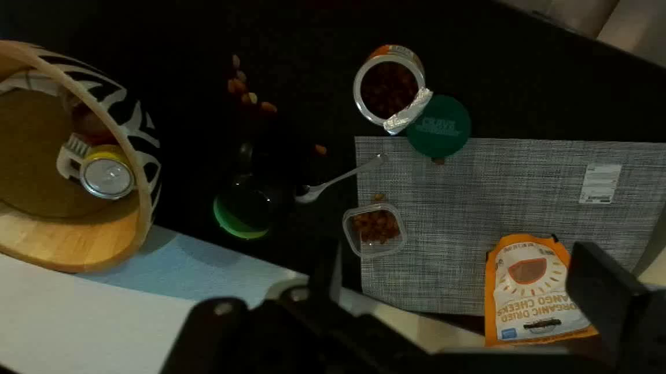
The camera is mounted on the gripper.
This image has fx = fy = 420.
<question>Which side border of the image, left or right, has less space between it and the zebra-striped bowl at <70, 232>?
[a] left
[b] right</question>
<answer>[a]</answer>
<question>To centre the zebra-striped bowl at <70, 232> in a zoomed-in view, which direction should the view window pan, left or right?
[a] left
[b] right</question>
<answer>[a]</answer>
